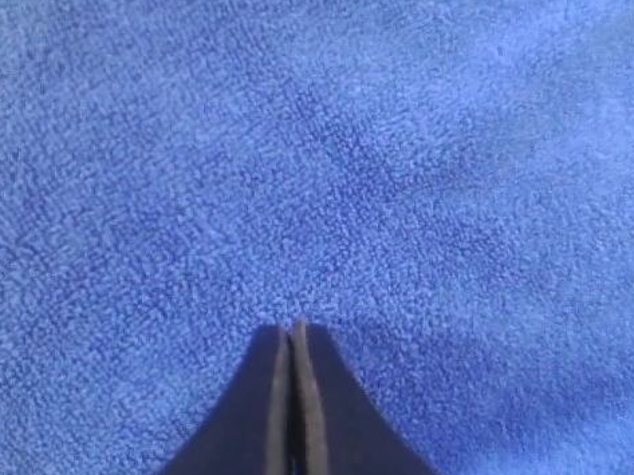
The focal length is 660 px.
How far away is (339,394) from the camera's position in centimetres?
9.2

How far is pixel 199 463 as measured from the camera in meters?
0.075

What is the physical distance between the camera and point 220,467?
0.074 metres

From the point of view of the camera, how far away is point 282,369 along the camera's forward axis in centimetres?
9.8

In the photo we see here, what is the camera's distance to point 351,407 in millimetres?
89

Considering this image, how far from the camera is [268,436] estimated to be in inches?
3.21

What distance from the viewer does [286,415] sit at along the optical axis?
8.9 centimetres

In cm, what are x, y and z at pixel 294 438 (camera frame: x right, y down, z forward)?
(-0.3, 2.8, 9.4)

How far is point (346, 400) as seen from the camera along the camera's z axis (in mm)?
90

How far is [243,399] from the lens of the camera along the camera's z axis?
3.53 inches
